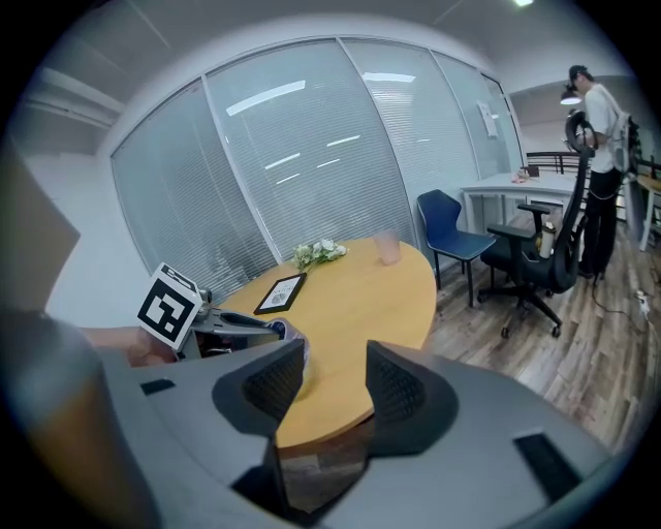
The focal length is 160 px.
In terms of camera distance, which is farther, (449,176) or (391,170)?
(449,176)

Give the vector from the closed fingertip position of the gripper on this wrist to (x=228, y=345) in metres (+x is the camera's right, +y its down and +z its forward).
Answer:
(-0.124, 0.050, 0.057)

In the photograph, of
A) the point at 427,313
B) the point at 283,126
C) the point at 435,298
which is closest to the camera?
the point at 427,313

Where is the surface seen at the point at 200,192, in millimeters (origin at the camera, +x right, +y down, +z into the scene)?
(-894, -489, 821)

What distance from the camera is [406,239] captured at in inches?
47.84

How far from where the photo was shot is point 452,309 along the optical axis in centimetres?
100.5

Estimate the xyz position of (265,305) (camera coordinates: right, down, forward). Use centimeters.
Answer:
(-23.8, 14.7, 52.6)

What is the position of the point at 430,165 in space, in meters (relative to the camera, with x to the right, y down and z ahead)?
(0.821, -0.829, 1.056)

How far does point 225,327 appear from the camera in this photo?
16.8cm

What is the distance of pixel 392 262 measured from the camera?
0.48 m

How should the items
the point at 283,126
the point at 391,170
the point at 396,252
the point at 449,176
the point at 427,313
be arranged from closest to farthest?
1. the point at 427,313
2. the point at 396,252
3. the point at 283,126
4. the point at 391,170
5. the point at 449,176

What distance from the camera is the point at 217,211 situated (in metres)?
0.89

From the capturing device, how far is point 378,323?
295mm

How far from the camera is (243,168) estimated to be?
0.84 meters

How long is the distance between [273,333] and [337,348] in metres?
0.13

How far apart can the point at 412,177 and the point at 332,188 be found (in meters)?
0.67

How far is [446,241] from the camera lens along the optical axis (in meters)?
1.09

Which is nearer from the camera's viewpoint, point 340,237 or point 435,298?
point 435,298

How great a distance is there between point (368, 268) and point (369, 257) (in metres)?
0.08

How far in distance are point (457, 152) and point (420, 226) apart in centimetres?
88.0

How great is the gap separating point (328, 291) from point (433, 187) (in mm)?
1310

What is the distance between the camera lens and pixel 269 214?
968mm

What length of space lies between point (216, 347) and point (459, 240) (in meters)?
1.47

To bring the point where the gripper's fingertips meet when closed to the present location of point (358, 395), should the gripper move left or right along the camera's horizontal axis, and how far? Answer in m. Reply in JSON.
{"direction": "right", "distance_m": 0.045}

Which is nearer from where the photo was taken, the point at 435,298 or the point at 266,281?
the point at 435,298

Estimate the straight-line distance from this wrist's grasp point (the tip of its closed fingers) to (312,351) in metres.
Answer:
0.22

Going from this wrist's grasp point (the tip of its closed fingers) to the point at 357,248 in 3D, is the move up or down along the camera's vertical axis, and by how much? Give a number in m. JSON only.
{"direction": "up", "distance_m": 0.129}
